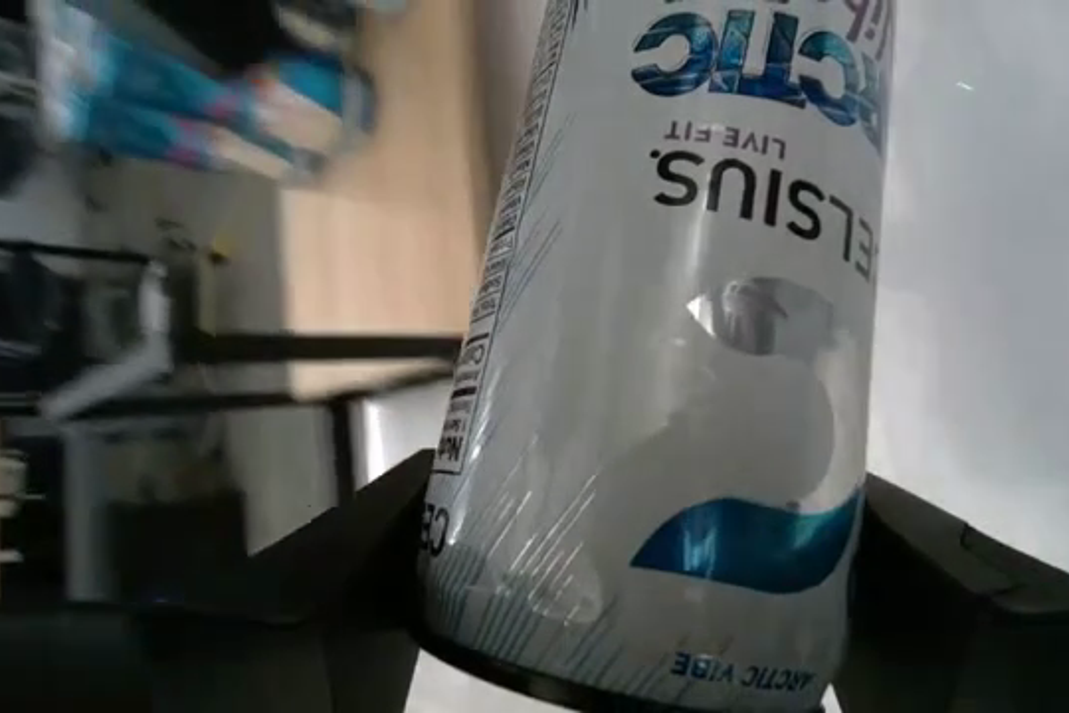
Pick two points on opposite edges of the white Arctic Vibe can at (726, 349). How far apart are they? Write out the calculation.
Physical span: about 4.2 cm
Edge pixels: (471, 330), (869, 360)
Apparent span = sqrt((869 - 471)^2 + (360 - 330)^2) = 399 px
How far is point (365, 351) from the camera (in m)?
0.245
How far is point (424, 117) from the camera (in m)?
0.322
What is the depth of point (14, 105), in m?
3.359
